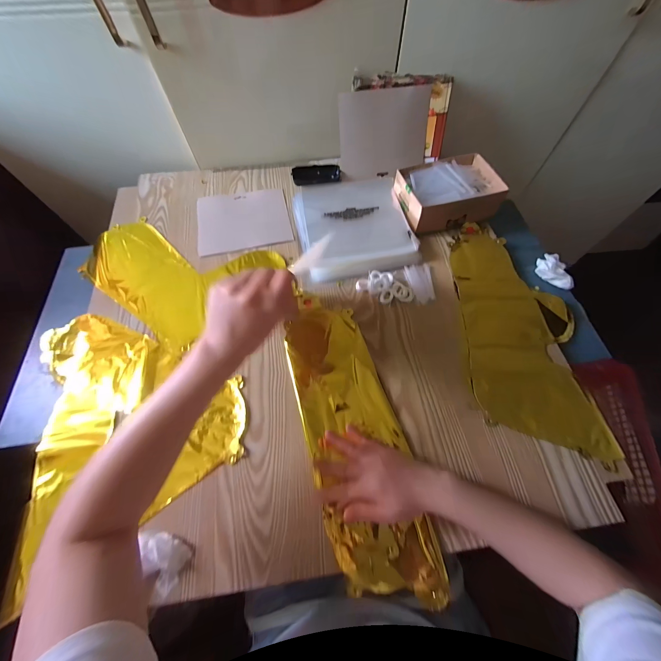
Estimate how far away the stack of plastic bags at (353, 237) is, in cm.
56.7
